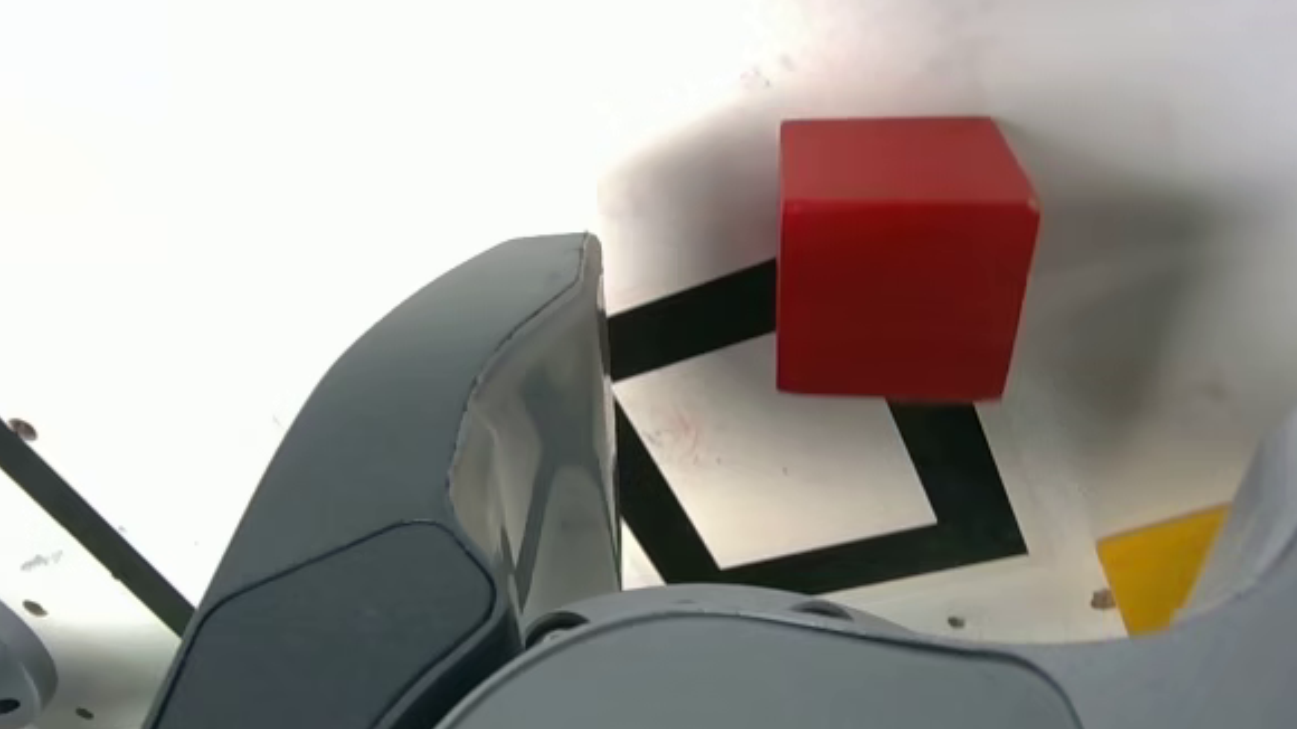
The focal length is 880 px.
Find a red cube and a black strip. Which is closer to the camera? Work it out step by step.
Red cube: at (906, 215), depth: about 14.0 cm
Black strip: at (723, 311), depth: about 20.2 cm
Comparison: 14.0 < 20.2
Answer: red cube
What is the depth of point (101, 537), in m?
0.297
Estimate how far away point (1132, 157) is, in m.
0.166
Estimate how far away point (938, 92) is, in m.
0.167
